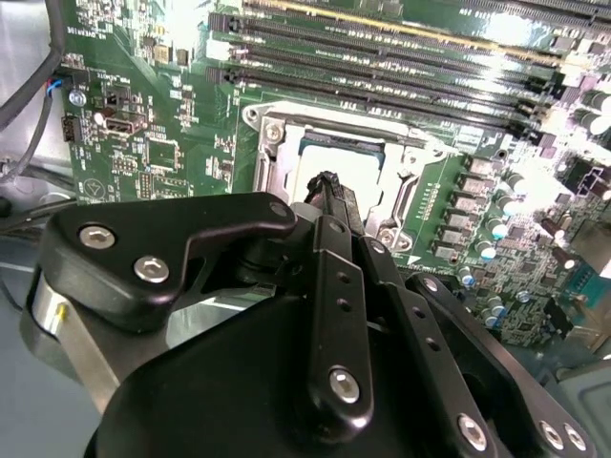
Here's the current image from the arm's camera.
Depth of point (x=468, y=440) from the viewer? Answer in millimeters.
63 millimeters.
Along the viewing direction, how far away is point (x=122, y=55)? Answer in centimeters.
Somewhere near 17.9 centimeters.
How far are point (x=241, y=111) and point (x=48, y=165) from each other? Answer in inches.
Roughly 5.2 inches.
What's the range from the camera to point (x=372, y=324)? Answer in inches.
Its depth is about 3.9 inches.
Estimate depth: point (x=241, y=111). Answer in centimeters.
18.8 centimeters or so.
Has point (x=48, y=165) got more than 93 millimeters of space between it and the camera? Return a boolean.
True
